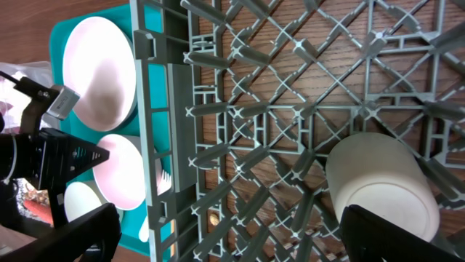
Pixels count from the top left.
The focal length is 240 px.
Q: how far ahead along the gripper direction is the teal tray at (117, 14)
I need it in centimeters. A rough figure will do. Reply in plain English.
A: Counting only the direction the gripper points, the teal tray at (117, 14) is ahead of the jaw tips by 34 cm.
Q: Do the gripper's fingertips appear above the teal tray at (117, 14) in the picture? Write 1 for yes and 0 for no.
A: 0.
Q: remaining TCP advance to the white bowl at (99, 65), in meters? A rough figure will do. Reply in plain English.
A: Measured along the approach axis, the fingertips are short of the white bowl at (99, 65) by 0.34 m.
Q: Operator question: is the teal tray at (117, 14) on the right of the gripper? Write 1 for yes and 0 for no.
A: 0
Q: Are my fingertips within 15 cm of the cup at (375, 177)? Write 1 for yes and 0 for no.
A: 1
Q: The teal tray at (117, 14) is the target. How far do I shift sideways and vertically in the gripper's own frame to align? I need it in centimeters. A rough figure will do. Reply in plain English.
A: Aligning the claw with the teal tray at (117, 14) in the gripper's own frame takes 18 cm left and 8 cm up.
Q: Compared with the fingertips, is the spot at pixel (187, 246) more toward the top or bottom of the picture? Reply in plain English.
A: The spot at pixel (187, 246) is nearer the bottom of the picture than the fingertips.
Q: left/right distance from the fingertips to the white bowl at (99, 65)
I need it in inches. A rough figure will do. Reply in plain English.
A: The left-right offset of the white bowl at (99, 65) with respect to the end effector is 9 in left.
